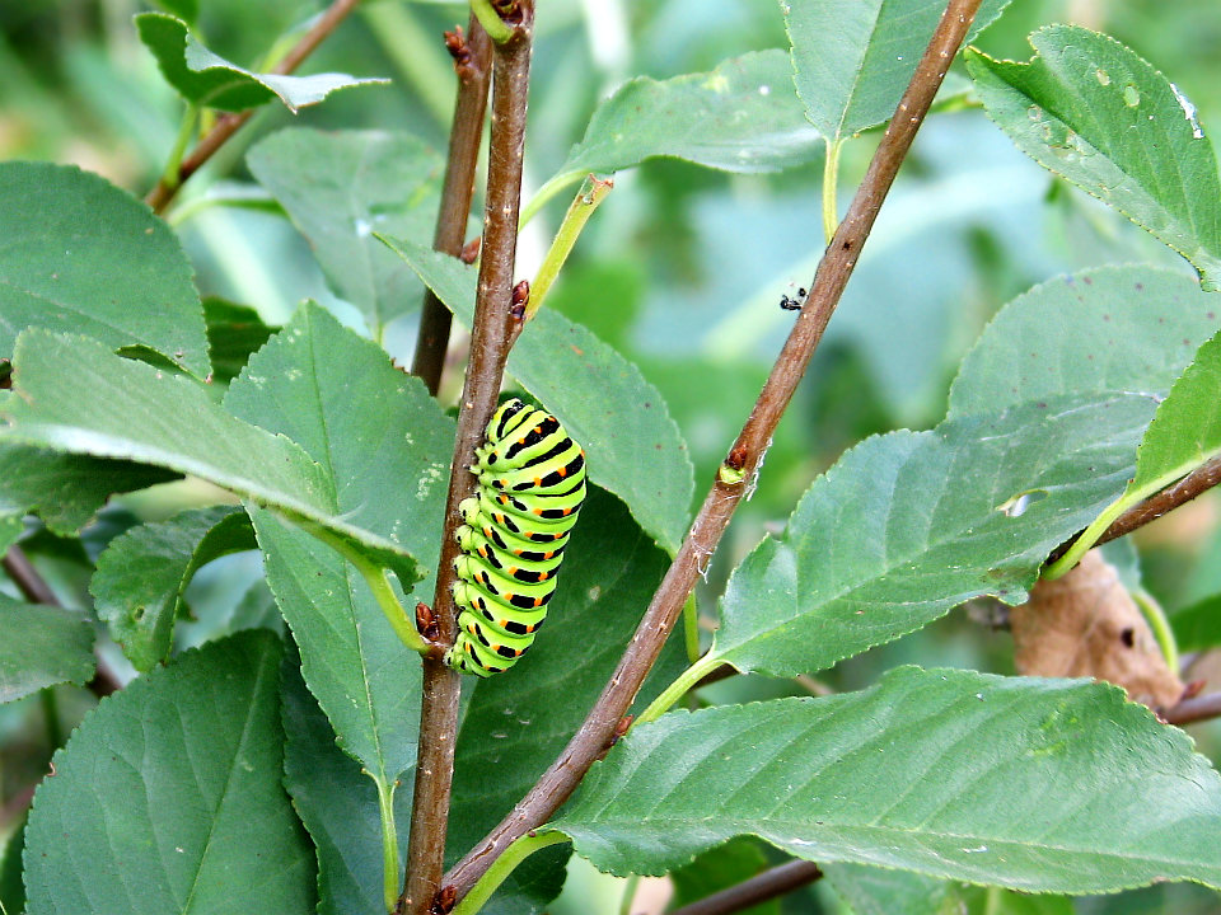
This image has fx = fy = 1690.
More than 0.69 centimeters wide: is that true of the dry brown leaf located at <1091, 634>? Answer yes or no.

Yes

